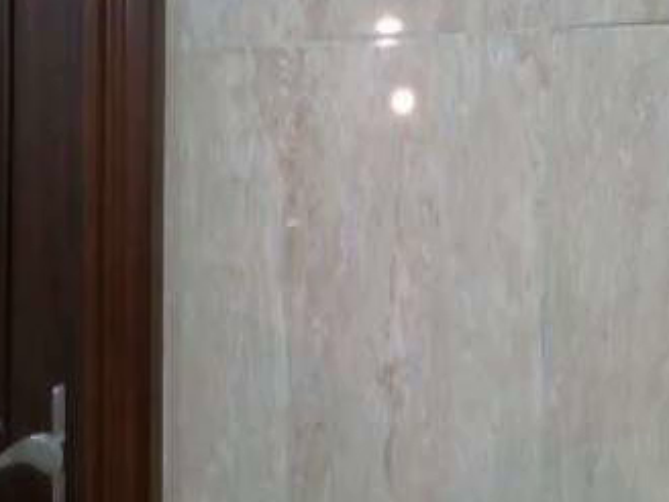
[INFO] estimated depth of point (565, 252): 41.2 cm
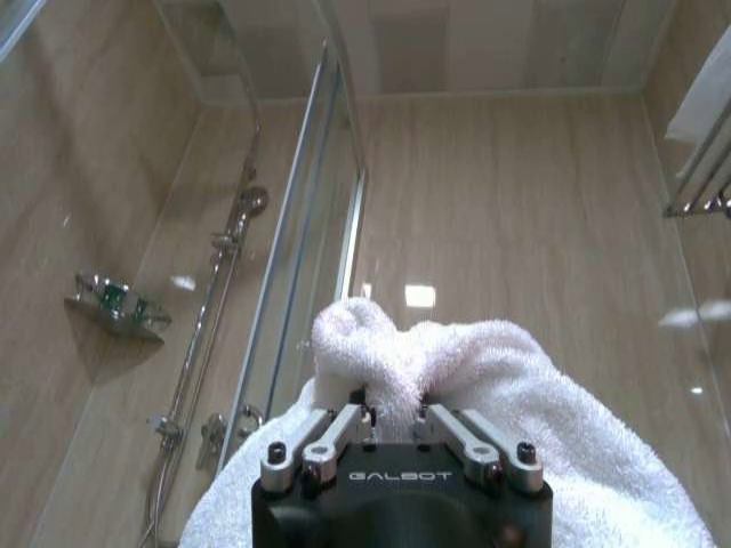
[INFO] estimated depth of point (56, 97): 115.5 cm
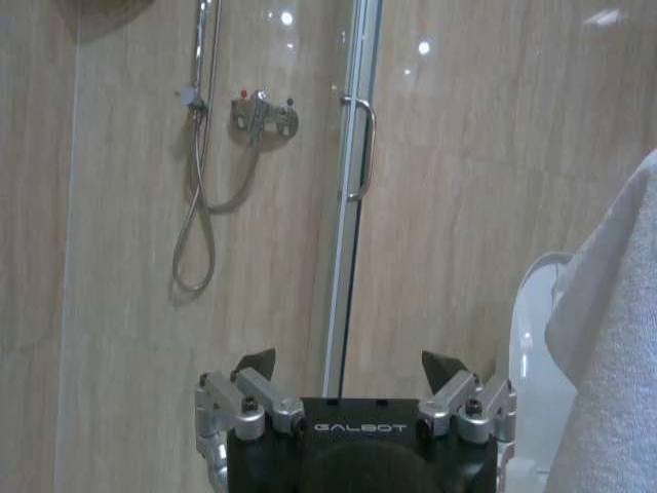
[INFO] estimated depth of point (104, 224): 103.0 cm
